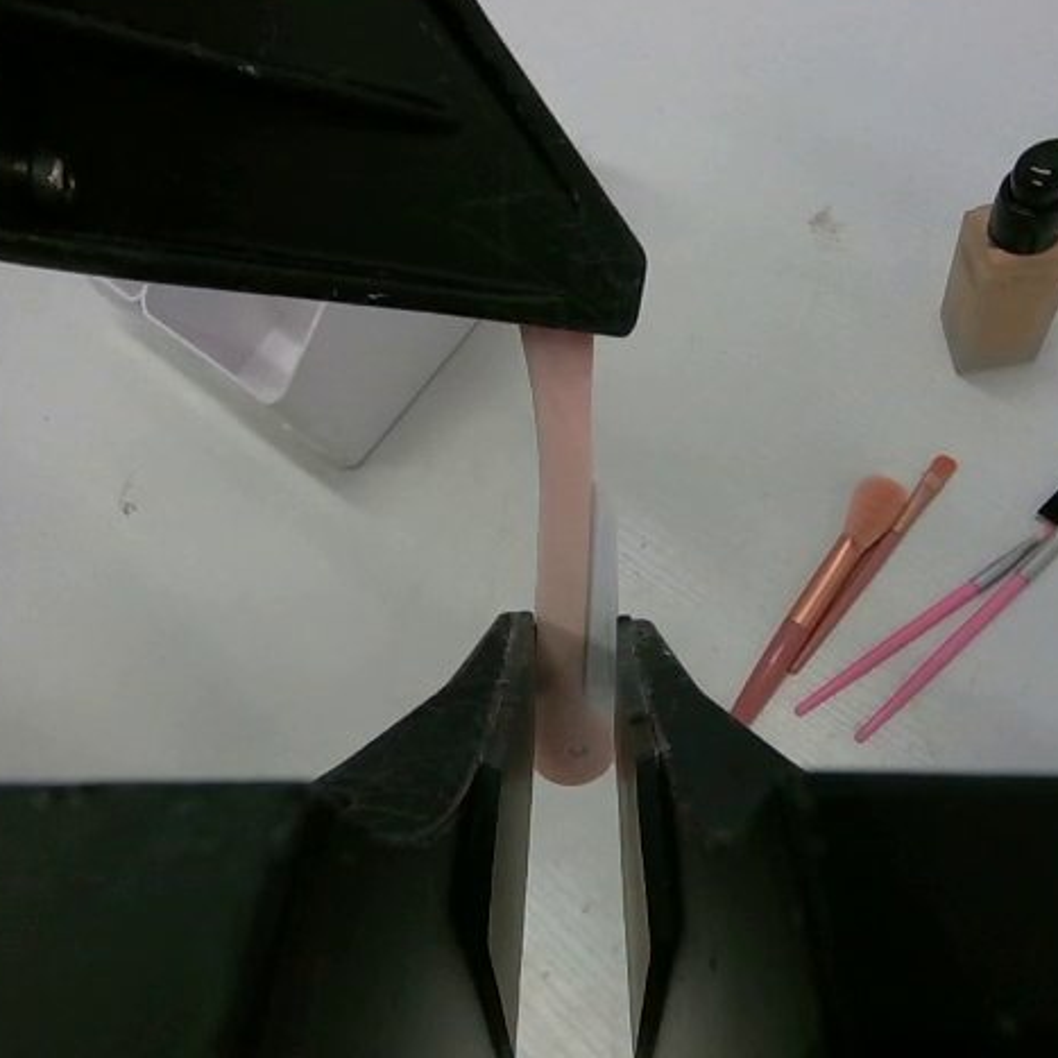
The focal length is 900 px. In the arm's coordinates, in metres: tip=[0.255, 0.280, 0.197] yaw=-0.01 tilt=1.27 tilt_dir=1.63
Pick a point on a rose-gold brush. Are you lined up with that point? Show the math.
Rose-gold brush: pixel (877, 504)
Spot straight below the gripper: (574, 635)
Gap right in the image ≈ 0.074 m
Gap up in the image ≈ 0.097 m
Image right, in the arm's axes = (cos(yaw), sin(yaw)) = (cos(-0.01), sin(-0.01)) = (1.000, -0.010)
Image up, in the arm's axes = (-sin(yaw), cos(yaw)) = (0.010, 1.000)
Move = gap right · image right + gap up · image up = 0.074 · (1.000, -0.010) + 0.097 · (0.010, 1.000) = (0.075, 0.096) m
Target = tip + move = (0.255, 0.280) + (0.075, 0.096) = (0.330, 0.376) m
Length of the move = √(0.075² + 0.096²) = 0.122 m
Lined up (within 0.02 m)? 0.122 ≥ 0.02, so no
